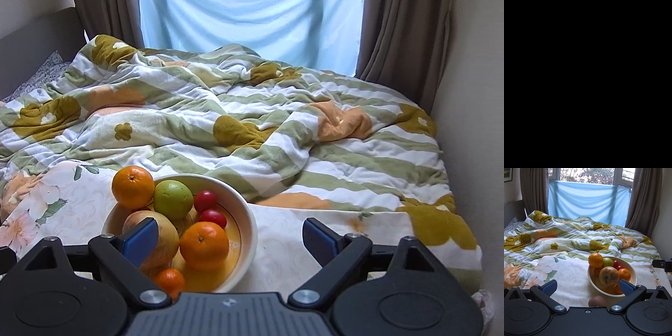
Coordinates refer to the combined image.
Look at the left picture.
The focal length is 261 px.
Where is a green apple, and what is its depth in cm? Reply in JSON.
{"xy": [173, 199], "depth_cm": 32.4}
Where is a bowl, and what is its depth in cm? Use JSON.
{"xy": [249, 224], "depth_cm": 31.3}
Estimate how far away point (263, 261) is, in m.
0.304
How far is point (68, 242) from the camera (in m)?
0.320
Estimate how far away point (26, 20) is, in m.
0.991
